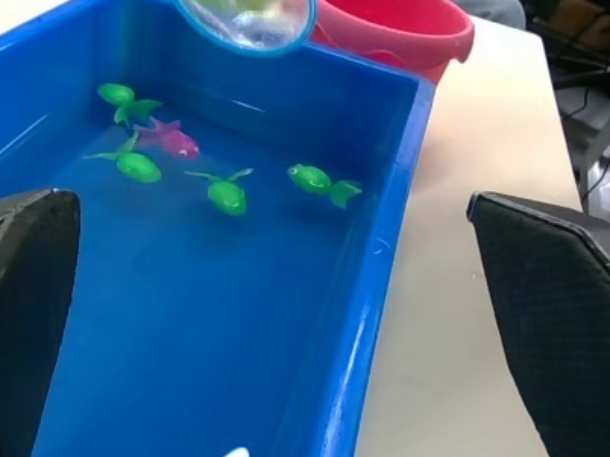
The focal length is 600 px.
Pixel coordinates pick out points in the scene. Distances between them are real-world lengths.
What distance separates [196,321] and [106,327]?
3.6 centimetres

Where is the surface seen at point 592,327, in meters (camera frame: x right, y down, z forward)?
(0.033, 0.011, 0.071)

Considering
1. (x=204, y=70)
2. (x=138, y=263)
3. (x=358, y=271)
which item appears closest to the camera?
(x=358, y=271)

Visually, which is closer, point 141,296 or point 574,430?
point 574,430

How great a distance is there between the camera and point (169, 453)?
19.4 cm

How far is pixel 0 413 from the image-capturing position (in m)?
0.061

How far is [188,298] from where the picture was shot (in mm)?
249

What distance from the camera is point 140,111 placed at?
0.344m

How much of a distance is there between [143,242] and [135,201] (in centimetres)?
3.1

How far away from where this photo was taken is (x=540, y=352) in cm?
8.2

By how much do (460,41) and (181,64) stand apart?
6.26 inches

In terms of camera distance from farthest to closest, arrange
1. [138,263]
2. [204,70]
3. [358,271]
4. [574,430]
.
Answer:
[204,70], [138,263], [358,271], [574,430]

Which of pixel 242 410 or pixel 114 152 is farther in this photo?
pixel 114 152

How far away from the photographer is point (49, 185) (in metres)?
0.285

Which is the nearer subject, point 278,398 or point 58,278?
point 58,278

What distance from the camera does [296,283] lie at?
0.273 metres

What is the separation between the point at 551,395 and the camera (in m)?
0.080

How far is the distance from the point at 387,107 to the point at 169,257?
5.58 inches

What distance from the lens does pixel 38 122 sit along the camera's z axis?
0.930 ft

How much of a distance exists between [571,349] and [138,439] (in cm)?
15.7

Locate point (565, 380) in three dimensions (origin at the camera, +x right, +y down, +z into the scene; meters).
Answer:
(0.032, 0.019, 0.077)

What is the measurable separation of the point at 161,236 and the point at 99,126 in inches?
3.76

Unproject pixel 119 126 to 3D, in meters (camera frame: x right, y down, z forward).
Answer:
(-0.107, -0.058, 0.336)
